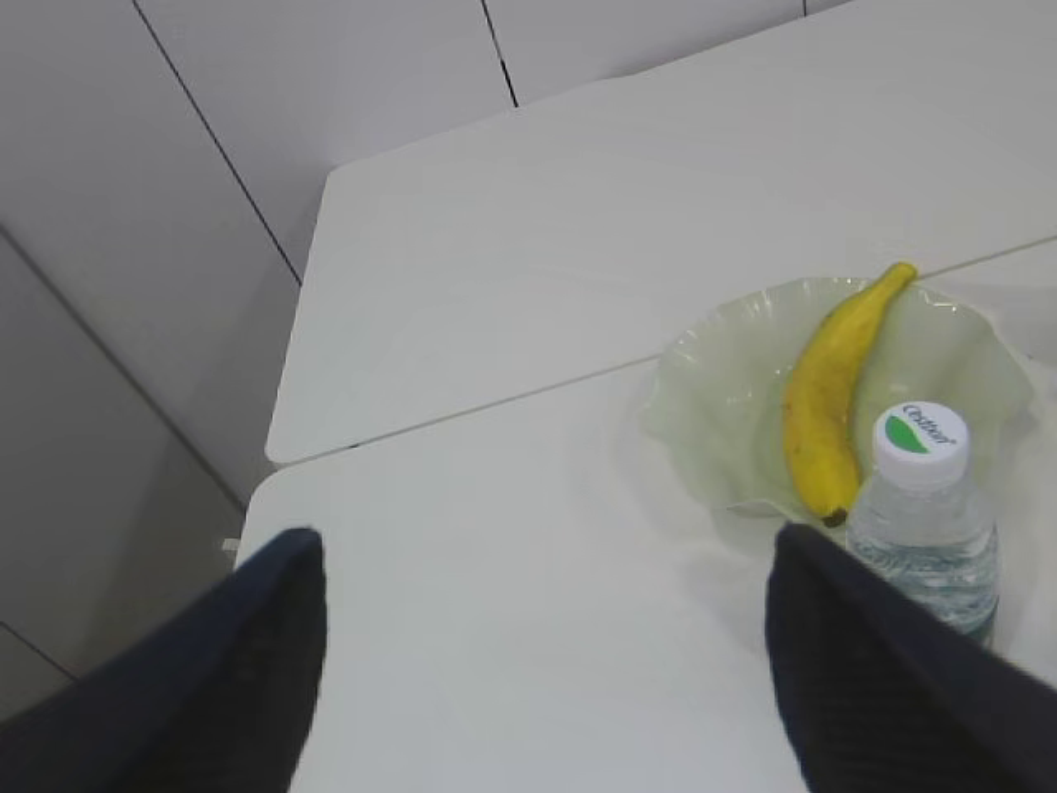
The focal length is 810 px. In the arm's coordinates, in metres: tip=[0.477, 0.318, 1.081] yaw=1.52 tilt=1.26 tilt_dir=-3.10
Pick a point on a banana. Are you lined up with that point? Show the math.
Banana: pixel (820, 387)
Going straight down, the gripper lands: below the picture
Offset right in the picture ≈ 0.113 m
Offset up in the picture ≈ 0.319 m
Picture right, in the arm's axes = (cos(yaw), sin(yaw)) = (cos(1.52), sin(1.52)) = (0.051, 0.999)
Picture up, in the arm's axes = (-sin(yaw), cos(yaw)) = (-0.999, 0.051)
Move = offset right · picture right + offset up · picture up = 0.113 · (0.051, 0.999) + 0.319 · (-0.999, 0.051) = (-0.313, 0.129) m
Target = tip + move = (0.477, 0.318) + (-0.313, 0.129) = (0.164, 0.447) m
Distance to move = √((-0.313)² + 0.129²) = 0.339 m
Lined up (within 0.02 m)? 0.339 ≥ 0.02, so no
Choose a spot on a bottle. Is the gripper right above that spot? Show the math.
Bottle: pixel (922, 521)
Going straight down, the gripper lands: below the picture
Offset right in the picture ≈ 0.106 m
Offset up in the picture ≈ 0.135 m
Picture right, in the arm's axes = (cos(yaw), sin(yaw)) = (cos(1.52), sin(1.52)) = (0.051, 0.999)
Picture up, in the arm's axes = (-sin(yaw), cos(yaw)) = (-0.999, 0.051)
Move = offset right · picture right + offset up · picture up = 0.106 · (0.051, 0.999) + 0.135 · (-0.999, 0.051) = (-0.129, 0.113) m
Target = tip + move = (0.477, 0.318) + (-0.129, 0.113) = (0.348, 0.431) m
Distance to move = √((-0.129)² + 0.113²) = 0.171 m
Lined up (within 0.02 m)? 0.171 ≥ 0.02, so no
